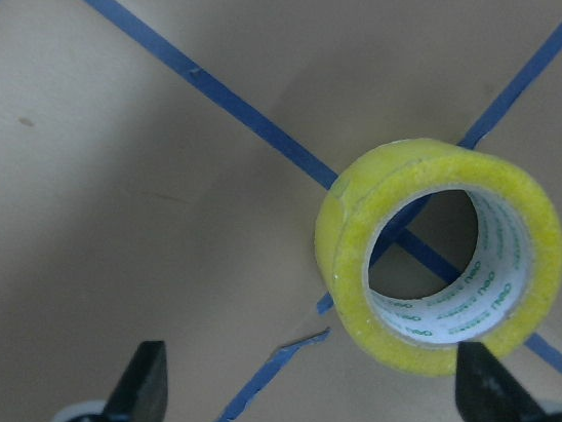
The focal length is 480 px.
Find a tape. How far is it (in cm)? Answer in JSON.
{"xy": [500, 298], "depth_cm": 23.6}
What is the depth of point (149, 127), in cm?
24.6
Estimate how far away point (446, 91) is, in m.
0.253
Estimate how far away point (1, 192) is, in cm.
24.7
